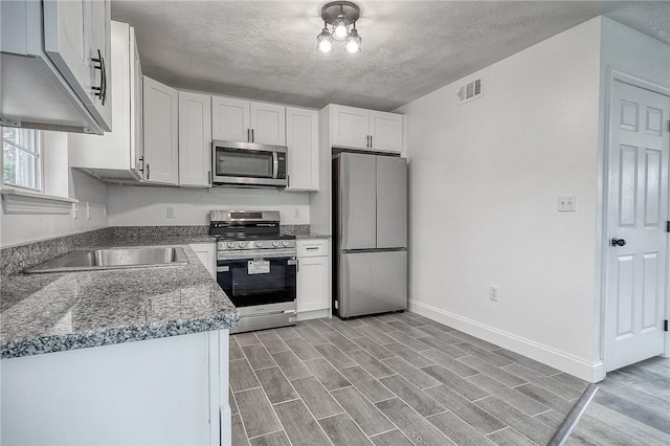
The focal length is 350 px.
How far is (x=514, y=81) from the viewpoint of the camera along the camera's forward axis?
9.13ft

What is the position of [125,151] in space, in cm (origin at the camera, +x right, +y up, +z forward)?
(-131, 45, 216)

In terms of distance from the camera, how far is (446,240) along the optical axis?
3475mm

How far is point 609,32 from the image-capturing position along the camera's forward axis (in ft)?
7.47

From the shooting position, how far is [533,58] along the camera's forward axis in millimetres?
2645

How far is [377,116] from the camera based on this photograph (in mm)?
3949

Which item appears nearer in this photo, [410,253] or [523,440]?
[523,440]

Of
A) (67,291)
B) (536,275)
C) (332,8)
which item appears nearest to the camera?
(67,291)

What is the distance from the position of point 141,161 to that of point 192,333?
2.31 meters

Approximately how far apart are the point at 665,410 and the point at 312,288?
2.75 metres

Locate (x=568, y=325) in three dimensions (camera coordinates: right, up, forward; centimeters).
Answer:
(164, -72, 242)

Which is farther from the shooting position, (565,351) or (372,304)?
(372,304)

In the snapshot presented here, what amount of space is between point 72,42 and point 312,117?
3.20m

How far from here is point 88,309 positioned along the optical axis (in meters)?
0.84

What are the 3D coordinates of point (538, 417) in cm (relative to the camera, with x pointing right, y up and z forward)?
(111, -106, 189)

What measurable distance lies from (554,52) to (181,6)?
2570 millimetres

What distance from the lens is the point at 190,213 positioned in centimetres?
365

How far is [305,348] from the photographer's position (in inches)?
113

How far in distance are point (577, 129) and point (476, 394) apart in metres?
1.88

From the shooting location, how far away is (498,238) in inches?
115

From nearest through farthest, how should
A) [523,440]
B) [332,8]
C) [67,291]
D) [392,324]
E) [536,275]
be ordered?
[67,291] < [523,440] < [332,8] < [536,275] < [392,324]

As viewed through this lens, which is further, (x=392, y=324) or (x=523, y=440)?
(x=392, y=324)

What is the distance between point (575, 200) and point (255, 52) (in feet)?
8.56
